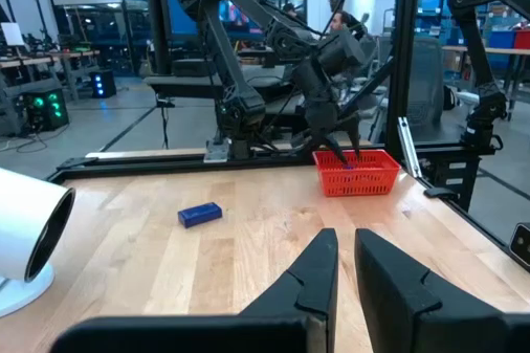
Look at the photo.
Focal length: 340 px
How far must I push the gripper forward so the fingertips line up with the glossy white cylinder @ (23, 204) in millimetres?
204mm.
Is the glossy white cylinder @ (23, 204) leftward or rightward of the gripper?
The glossy white cylinder @ (23, 204)? left.
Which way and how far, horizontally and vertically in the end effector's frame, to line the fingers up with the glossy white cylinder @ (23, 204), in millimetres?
The gripper should go 294mm left and 79mm down.
